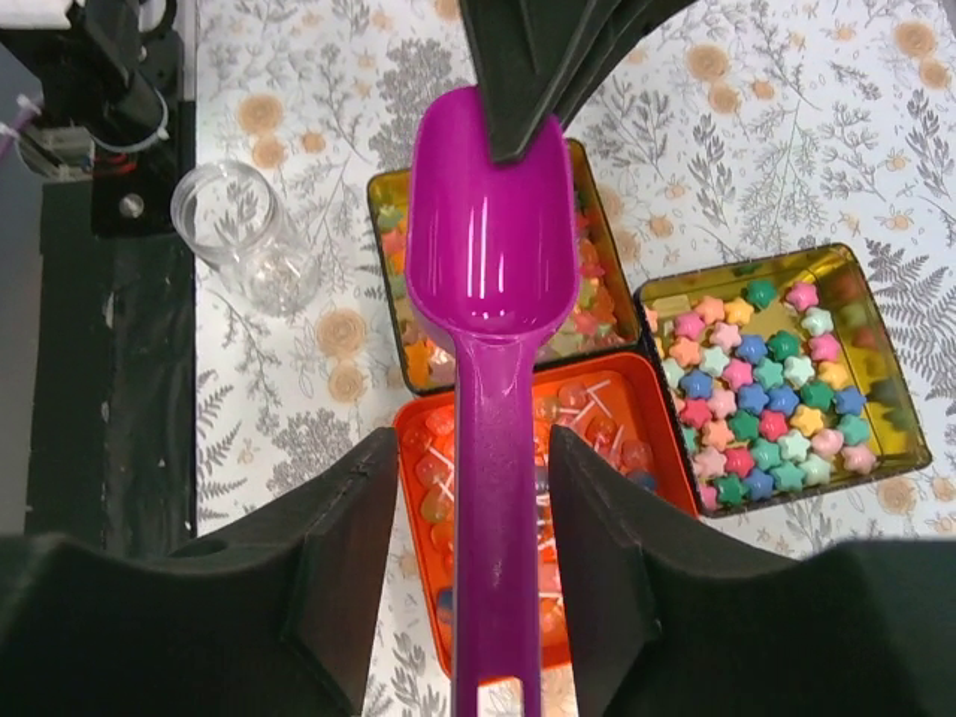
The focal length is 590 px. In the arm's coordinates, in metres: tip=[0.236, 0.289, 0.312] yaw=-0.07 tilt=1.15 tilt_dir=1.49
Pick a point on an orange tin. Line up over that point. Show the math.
Orange tin: pixel (413, 448)
Going straight down, the gripper lands at: (472, 447)
Error right in the image ~ -0.038 m
Error up in the image ~ 0.038 m
Image right, in the arm's axes = (cos(yaw), sin(yaw)) = (cos(-0.07), sin(-0.07)) = (0.998, -0.070)
Image up, in the arm's axes = (-sin(yaw), cos(yaw)) = (0.070, 0.998)
Move = error right * image right + error up * image up = -0.038 * (0.998, -0.070) + 0.038 * (0.070, 0.998) = (-0.035, 0.041) m
Goal = tip + move = (0.236, 0.289) + (-0.035, 0.041) = (0.201, 0.330) m
Distance to move = sqrt((-0.035)**2 + 0.041**2) = 0.054 m
Lined up before moving (within 0.02 m)? 0.054 >= 0.02, so no
